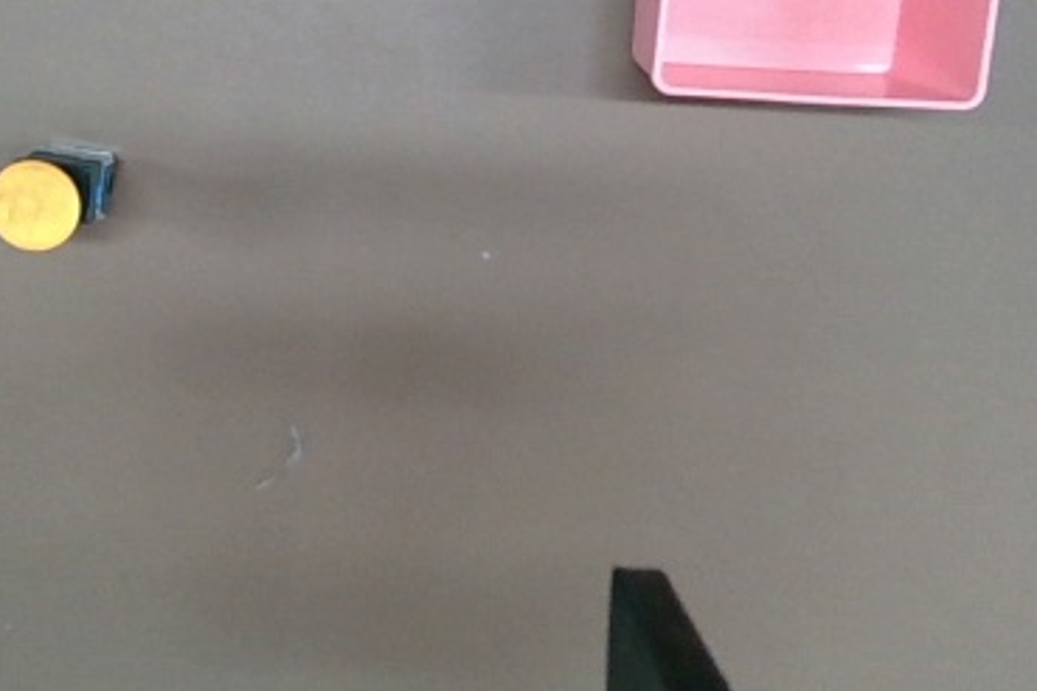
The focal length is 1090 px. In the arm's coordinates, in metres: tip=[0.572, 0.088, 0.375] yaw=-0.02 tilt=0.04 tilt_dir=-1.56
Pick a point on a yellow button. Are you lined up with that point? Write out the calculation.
Yellow button: at (32, 203)
Where the gripper would land: (341, 200)
Gap right in the picture ≈ -0.128 m
Gap up in the picture ≈ 0.012 m
Picture right, in the arm's axes = (cos(yaw), sin(yaw)) = (cos(-0.02), sin(-0.02)) = (1.000, -0.020)
Picture up, in the arm's axes = (-sin(yaw), cos(yaw)) = (0.020, 1.000)
Move = gap right * picture right + gap up * picture up = -0.128 * (1.000, -0.020) + 0.012 * (0.020, 1.000) = (-0.128, 0.015) m
New position = tip + move = (0.572, 0.088) + (-0.128, 0.015) = (0.444, 0.103) m
Distance to move = sqrt((-0.128)^2 + 0.015^2) = 0.129 m
Lined up (within 0.02 m)? 0.129 >= 0.02, so no
